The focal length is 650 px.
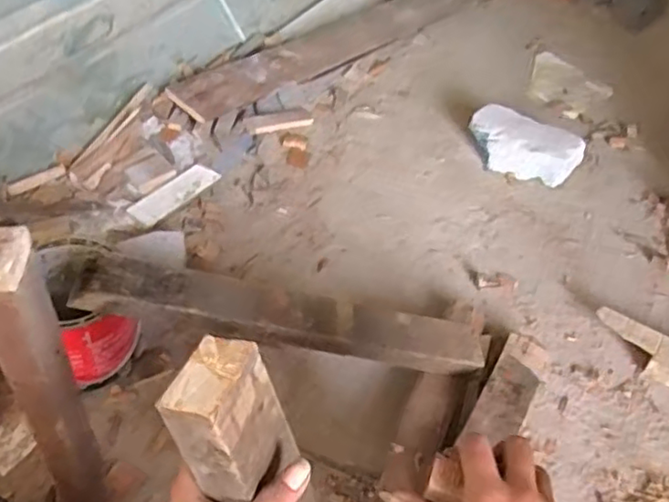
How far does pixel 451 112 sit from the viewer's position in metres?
1.403

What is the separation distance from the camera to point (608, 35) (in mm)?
1661

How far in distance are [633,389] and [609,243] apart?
304mm

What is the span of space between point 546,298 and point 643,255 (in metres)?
0.220

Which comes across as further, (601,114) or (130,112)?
(601,114)

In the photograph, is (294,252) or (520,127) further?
(520,127)

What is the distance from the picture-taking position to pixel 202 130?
1.261 meters

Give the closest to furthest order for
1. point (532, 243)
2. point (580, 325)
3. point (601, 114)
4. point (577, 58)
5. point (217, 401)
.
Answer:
point (217, 401)
point (580, 325)
point (532, 243)
point (601, 114)
point (577, 58)

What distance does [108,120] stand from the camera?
1.240m

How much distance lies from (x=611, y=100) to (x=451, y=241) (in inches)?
24.17

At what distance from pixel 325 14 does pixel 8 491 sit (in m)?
1.243

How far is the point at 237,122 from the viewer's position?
1.277 m

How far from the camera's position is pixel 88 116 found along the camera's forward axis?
1.217 meters

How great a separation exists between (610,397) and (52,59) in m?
1.097

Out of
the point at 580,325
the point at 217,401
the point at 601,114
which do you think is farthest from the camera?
the point at 601,114

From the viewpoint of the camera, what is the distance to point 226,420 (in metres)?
0.384

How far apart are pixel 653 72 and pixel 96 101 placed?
126.8 cm

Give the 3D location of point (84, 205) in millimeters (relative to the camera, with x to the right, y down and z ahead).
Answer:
(-423, -76, 1081)

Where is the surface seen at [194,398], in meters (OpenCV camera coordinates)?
(-0.083, 0.088, 0.385)

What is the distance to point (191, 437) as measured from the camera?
39.3 centimetres

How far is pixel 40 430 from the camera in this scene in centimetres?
64.1

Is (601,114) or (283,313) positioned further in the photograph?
(601,114)

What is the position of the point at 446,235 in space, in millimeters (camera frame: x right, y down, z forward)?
(194, -28, 1143)
